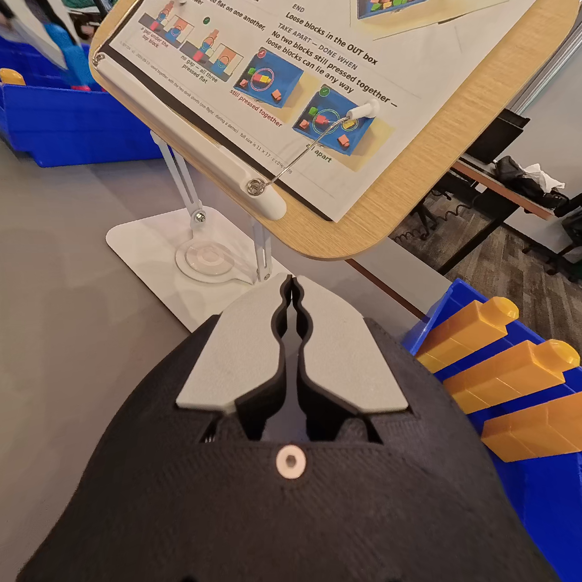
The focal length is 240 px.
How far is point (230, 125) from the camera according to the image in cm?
18.4

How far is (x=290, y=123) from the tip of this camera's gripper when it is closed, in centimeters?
11.4

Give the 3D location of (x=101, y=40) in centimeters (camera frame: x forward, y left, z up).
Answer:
(23.3, 18.0, 23.9)

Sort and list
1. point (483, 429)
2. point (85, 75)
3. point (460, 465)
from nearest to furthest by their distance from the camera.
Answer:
1. point (460, 465)
2. point (483, 429)
3. point (85, 75)

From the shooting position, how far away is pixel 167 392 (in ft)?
0.22

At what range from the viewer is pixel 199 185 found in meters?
0.45

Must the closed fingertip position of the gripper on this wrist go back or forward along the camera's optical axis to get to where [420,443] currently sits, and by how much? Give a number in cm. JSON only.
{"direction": "back", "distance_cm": 8.8}

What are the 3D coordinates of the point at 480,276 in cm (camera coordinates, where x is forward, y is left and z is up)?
(235.2, -182.9, 13.6)

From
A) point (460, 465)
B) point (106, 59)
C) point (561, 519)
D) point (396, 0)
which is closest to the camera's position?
point (460, 465)

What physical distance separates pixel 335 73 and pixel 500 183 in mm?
1497

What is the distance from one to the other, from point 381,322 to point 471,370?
120 mm

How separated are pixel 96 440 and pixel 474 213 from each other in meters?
4.61

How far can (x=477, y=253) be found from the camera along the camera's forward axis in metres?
2.70

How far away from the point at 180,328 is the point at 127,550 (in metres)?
0.24

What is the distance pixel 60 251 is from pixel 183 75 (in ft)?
0.76

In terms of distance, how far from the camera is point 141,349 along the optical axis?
23.9 cm

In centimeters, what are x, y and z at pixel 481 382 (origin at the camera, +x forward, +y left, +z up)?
(26.6, -20.7, -10.0)

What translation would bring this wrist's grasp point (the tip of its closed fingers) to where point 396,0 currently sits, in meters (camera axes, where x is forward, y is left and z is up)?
(0.017, -0.070, 0.186)

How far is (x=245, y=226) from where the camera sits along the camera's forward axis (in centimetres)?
41.3

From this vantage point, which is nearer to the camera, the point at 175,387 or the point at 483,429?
the point at 175,387

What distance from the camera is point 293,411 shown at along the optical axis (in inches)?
9.67

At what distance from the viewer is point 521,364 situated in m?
0.23

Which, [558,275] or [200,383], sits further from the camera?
[558,275]

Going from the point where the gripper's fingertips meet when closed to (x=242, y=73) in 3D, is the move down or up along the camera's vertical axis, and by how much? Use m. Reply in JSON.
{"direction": "up", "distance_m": 0.159}

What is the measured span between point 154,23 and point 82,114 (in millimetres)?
204

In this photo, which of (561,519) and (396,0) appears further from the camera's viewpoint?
(561,519)

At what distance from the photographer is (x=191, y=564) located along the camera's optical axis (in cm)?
3.8
